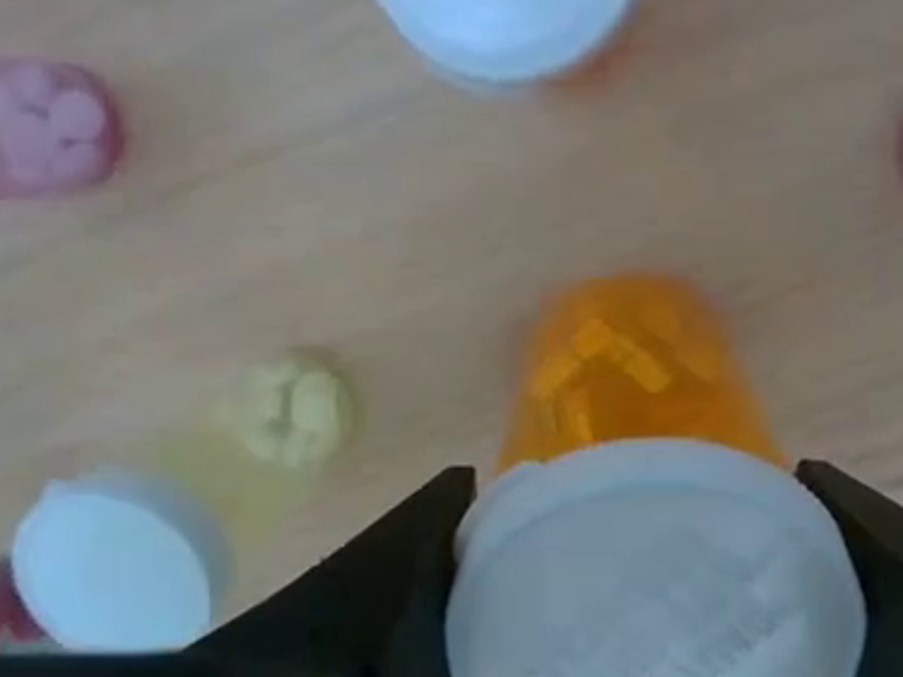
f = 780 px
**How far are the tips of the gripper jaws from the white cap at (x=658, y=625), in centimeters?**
Close to 3.0 centimeters.

